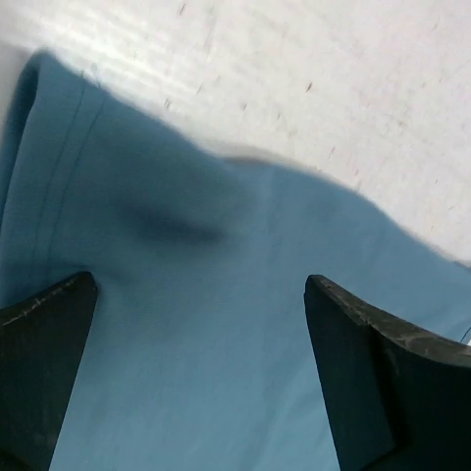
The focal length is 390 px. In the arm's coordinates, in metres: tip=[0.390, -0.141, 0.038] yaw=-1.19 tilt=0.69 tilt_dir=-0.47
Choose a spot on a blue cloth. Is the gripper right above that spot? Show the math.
Blue cloth: at (200, 245)
Spot straight below the gripper: (168, 255)
Gap right in the picture ≈ 0.016 m
Gap up in the picture ≈ 0.001 m
Picture right, in the arm's axes = (cos(yaw), sin(yaw)) = (cos(-1.19), sin(-1.19)) = (0.372, -0.928)
Picture up, in the arm's axes = (-sin(yaw), cos(yaw)) = (0.928, 0.372)
Move = gap right × picture right + gap up × picture up = 0.016 × (0.372, -0.928) + 0.001 × (0.928, 0.372) = (0.007, -0.014) m
Target = tip + move = (0.390, -0.141) + (0.007, -0.014) = (0.397, -0.155) m
Distance to move = √(0.007² + (-0.014)²) = 0.016 m
Lined up (within 0.02 m)? 0.016 < 0.02, so yes
